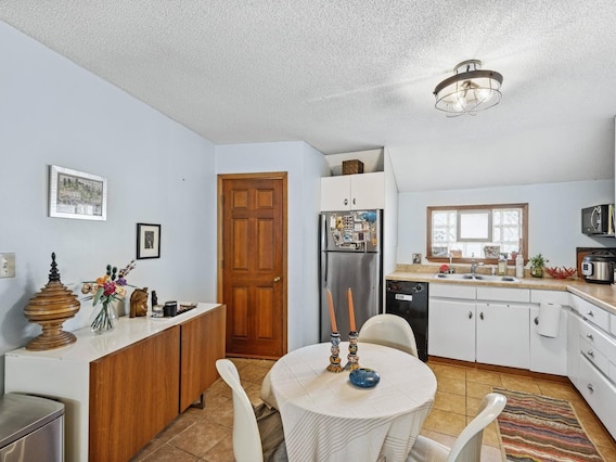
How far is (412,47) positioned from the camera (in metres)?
1.70

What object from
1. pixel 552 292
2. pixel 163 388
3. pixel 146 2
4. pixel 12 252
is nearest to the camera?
pixel 146 2

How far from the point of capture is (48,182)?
191 cm

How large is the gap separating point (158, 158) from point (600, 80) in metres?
3.34

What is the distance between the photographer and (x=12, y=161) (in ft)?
5.70

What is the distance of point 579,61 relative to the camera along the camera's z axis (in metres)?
1.76

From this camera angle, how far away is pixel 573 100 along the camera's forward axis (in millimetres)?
2268

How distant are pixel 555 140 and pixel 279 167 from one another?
2.79 metres

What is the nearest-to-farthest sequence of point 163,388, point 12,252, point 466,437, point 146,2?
point 466,437, point 146,2, point 12,252, point 163,388

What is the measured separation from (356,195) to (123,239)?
2.30 metres

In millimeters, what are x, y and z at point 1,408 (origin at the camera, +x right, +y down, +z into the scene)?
(-1404, 815, 1514)

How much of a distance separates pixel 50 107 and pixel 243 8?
4.37ft

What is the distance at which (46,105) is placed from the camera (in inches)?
74.8

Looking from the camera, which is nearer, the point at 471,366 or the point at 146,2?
the point at 146,2

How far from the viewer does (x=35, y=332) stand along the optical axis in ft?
6.13

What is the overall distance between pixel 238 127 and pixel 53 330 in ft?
7.05

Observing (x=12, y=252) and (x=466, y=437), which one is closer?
(x=466, y=437)

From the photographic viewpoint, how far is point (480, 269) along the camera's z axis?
366cm

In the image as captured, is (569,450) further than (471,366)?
No

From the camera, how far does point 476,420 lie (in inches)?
40.3

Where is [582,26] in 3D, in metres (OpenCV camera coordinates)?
(1.35, -1.00, 1.47)

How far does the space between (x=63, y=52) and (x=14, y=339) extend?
166 centimetres

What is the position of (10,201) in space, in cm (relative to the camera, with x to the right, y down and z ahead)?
(-156, -16, 173)
